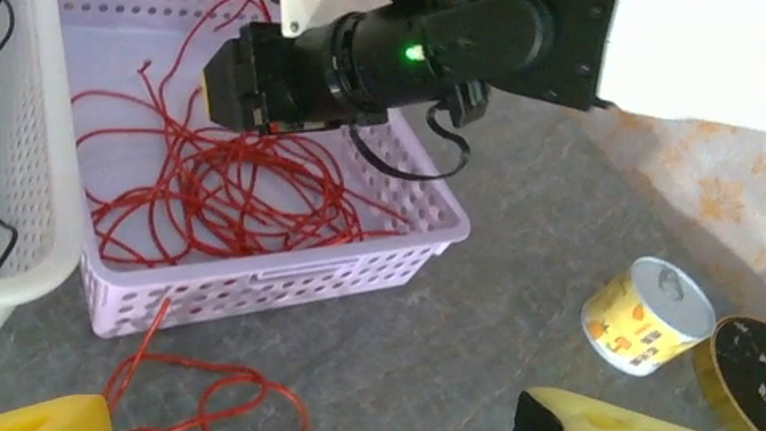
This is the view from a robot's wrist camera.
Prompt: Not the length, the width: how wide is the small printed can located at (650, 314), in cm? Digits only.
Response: 9.7

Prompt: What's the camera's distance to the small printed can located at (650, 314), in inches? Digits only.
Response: 18.4

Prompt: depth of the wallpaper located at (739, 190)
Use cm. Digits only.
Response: 65.6

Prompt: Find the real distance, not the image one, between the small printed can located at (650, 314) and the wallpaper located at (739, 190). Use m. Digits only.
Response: 0.291

